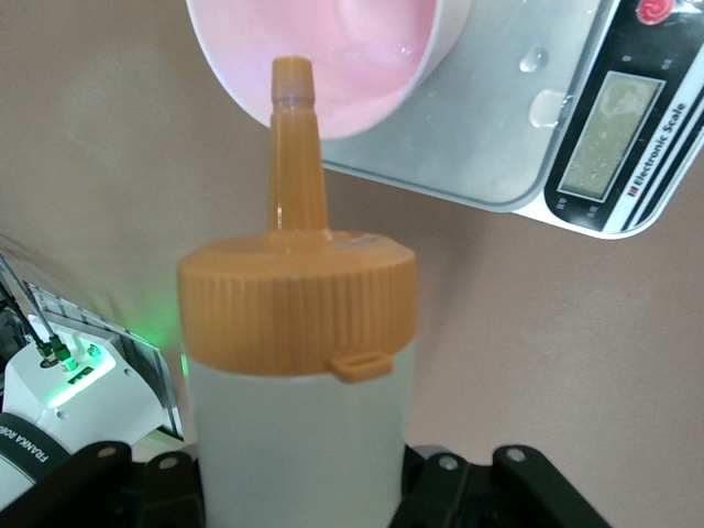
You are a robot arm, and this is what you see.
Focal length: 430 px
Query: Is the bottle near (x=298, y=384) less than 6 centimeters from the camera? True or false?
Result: False.
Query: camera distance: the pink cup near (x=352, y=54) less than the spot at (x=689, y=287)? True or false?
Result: True.
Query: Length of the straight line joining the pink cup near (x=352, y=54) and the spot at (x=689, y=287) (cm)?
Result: About 21 centimeters.
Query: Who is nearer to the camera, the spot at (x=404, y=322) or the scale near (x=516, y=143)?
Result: The scale near (x=516, y=143).
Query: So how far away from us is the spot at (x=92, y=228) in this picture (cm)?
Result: About 42 centimeters.
